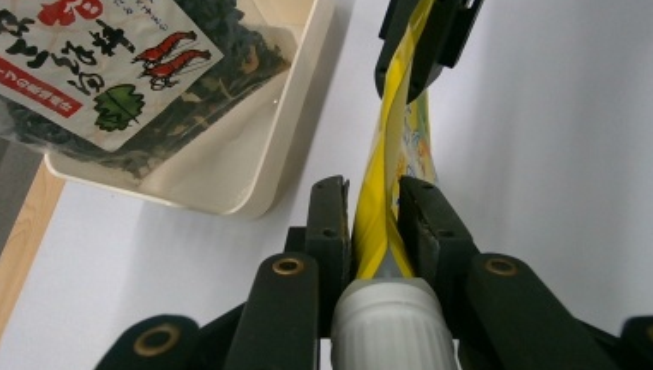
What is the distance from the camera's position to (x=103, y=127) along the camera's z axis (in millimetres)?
233

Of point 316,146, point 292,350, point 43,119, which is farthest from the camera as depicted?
point 316,146

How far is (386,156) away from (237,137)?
25.2 cm

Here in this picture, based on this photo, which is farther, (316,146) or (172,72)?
(316,146)

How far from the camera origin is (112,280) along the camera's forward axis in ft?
1.060

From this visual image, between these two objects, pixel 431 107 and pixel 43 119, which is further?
pixel 431 107

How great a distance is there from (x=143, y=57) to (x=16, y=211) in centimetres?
136.4

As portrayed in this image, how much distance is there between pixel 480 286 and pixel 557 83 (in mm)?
258

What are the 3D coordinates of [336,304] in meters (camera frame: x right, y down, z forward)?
(0.002, 0.026, 0.080)

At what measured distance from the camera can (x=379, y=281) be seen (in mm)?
75

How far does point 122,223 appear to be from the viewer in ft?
1.102

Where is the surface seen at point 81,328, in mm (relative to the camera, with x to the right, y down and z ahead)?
(-209, 122, 319)

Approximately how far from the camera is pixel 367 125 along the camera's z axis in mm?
296

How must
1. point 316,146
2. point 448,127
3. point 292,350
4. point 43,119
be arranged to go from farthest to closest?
point 316,146 → point 448,127 → point 43,119 → point 292,350

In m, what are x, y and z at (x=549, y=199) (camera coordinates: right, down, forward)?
(0.149, 0.010, 0.245)

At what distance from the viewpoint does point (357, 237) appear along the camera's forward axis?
90mm

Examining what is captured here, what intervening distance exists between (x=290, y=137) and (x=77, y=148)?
142mm

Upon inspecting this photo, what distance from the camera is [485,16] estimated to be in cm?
29.3

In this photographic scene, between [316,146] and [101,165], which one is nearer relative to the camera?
[101,165]

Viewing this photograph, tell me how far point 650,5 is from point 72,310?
1.690ft

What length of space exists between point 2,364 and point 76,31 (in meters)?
0.317

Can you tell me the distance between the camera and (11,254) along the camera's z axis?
389mm

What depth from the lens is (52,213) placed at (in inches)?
15.17
